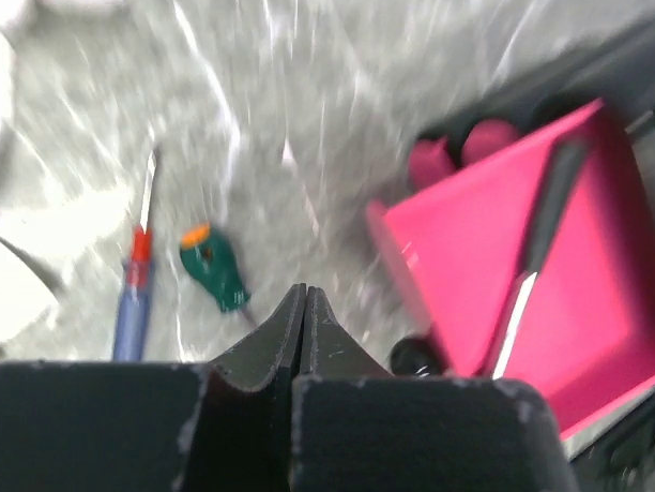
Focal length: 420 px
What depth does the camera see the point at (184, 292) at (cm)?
Roughly 29.5 cm.
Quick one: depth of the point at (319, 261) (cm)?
Estimated at 33.3 cm.
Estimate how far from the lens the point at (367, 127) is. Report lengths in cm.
Somewhere near 33.9 cm.
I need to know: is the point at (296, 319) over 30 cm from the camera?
no
